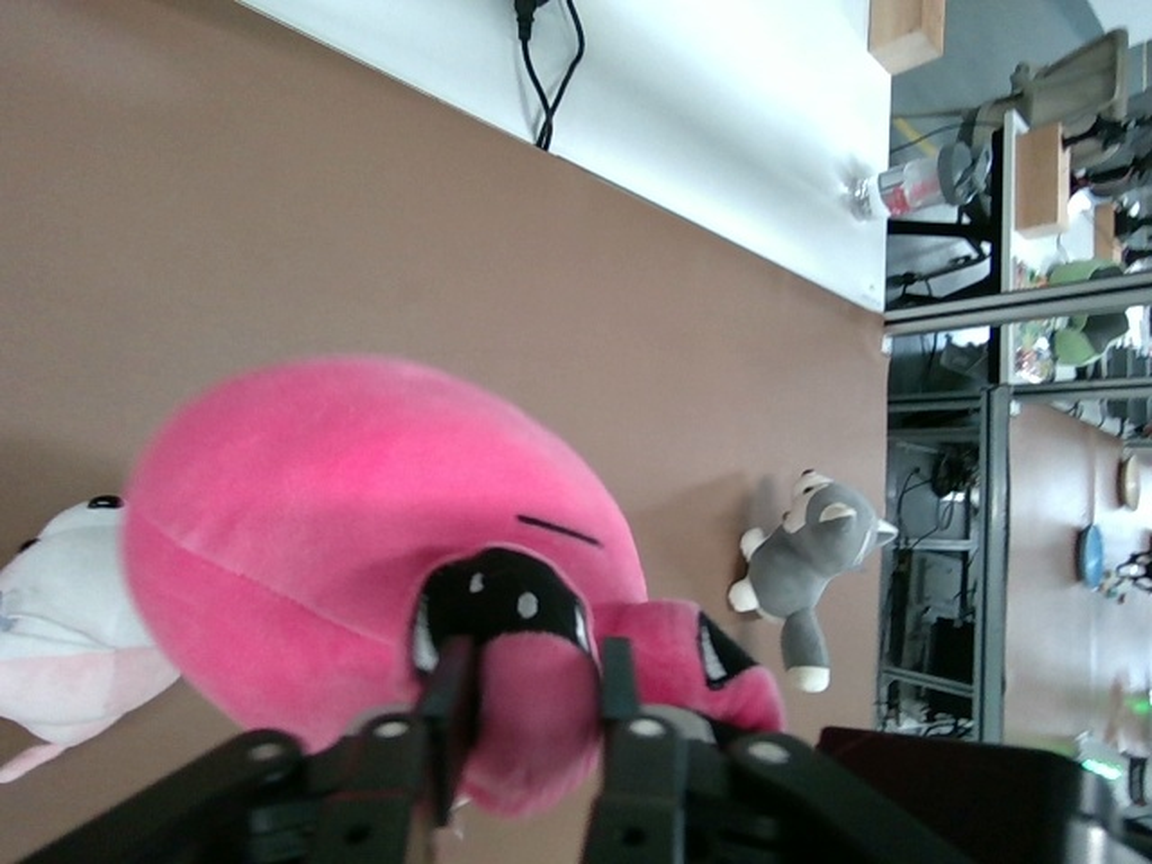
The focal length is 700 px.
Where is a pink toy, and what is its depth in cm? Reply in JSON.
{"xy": [337, 513], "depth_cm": 18.6}
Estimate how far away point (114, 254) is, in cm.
47.1
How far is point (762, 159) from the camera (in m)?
0.979
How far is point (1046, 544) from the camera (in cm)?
202.2
